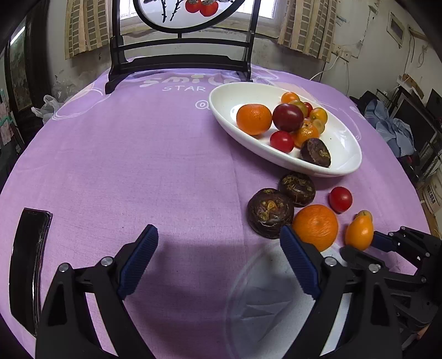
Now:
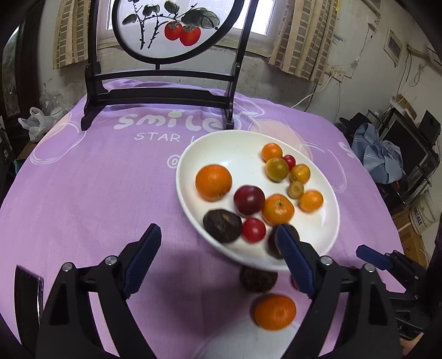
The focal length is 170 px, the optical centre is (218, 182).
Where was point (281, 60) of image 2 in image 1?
[289, 40]
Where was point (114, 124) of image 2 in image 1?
[140, 85]
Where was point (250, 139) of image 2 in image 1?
[269, 90]
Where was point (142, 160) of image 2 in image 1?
[171, 104]
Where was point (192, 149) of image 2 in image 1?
[220, 90]
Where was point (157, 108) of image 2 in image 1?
[180, 73]
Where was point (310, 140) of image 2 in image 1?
[323, 100]
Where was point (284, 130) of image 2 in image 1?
[299, 90]
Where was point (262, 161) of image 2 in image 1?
hidden
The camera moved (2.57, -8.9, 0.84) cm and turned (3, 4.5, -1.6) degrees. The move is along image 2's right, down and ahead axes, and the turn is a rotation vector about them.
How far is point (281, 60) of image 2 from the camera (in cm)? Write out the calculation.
Match in image 1: (289, 40)
Lens distortion: too large to triangulate
Estimated depth ≈ 67.0 cm
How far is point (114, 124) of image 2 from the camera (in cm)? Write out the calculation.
Match in image 1: (140, 85)
Lens distortion: too large to triangulate
Estimated depth ≈ 30.6 cm
